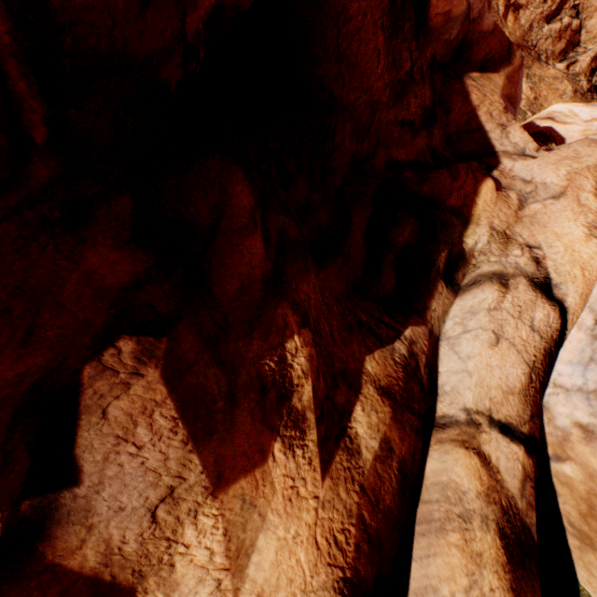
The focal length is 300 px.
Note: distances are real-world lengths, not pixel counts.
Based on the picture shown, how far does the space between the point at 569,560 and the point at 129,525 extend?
5.87 m

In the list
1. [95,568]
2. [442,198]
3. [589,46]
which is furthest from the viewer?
[589,46]

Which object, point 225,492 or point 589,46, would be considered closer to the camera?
point 225,492

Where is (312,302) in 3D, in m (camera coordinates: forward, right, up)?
(3.55, 0.16, -0.05)

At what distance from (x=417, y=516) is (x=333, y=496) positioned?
1.32 meters

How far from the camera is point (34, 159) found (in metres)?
2.37

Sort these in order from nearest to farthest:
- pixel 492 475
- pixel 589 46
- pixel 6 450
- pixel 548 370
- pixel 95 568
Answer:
pixel 6 450 → pixel 95 568 → pixel 492 475 → pixel 548 370 → pixel 589 46

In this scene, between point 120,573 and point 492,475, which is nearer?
point 120,573

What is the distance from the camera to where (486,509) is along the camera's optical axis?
3.31m

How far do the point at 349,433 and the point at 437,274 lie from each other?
2829 mm

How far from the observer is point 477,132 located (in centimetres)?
660

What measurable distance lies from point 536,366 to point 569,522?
7.25 feet

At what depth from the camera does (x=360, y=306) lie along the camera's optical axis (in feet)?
14.5

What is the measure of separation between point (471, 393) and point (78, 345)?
14.5 ft

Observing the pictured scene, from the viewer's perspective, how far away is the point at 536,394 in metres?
4.30

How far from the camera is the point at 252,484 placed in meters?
2.73

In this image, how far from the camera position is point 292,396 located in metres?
2.98

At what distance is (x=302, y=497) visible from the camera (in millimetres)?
2844

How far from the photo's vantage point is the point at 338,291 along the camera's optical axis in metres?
4.34

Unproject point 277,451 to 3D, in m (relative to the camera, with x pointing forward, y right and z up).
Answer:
(2.88, -0.20, -1.48)

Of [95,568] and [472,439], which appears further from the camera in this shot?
[472,439]

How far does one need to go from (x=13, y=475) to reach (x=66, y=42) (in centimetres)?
320

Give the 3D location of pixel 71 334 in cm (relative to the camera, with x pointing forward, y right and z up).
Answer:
(224, -171, -27)
